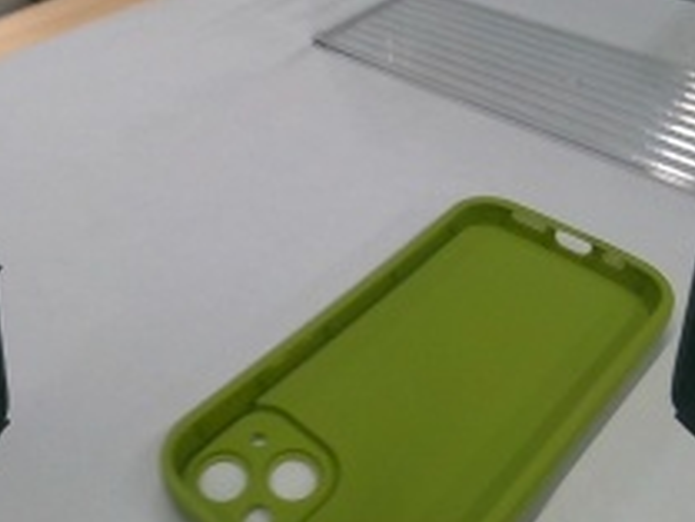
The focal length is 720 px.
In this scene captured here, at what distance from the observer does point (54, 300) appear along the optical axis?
9.25 inches

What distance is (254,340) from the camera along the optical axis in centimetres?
22.4

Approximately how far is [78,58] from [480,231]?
235 mm

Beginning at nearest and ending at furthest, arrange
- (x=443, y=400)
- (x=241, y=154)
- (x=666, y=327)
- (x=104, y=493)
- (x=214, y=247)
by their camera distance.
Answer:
(x=104, y=493) → (x=443, y=400) → (x=666, y=327) → (x=214, y=247) → (x=241, y=154)

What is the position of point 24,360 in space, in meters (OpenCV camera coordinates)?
(-0.101, 0.031, 0.215)

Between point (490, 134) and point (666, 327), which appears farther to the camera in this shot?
point (490, 134)

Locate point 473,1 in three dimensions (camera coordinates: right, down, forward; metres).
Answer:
(0.051, -0.108, 0.304)

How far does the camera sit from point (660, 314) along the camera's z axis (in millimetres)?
228

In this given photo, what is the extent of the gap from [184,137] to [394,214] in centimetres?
10.2

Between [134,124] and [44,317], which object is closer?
[44,317]

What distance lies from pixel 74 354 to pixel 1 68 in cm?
21.3

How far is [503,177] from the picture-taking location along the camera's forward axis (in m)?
0.291

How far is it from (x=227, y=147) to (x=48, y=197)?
77 millimetres

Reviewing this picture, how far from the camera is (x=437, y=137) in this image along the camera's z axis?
31.0 cm

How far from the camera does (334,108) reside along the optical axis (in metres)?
0.328

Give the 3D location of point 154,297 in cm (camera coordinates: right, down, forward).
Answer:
(-6.5, 1.2, 23.7)

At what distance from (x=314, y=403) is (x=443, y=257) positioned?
0.247 ft

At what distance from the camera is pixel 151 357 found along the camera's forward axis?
21.9 cm

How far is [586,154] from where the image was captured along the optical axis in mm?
304

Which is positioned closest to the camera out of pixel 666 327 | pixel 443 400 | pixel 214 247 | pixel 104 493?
pixel 104 493

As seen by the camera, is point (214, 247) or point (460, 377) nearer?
point (460, 377)

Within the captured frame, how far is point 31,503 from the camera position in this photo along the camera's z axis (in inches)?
7.12

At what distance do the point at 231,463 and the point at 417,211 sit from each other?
123 mm
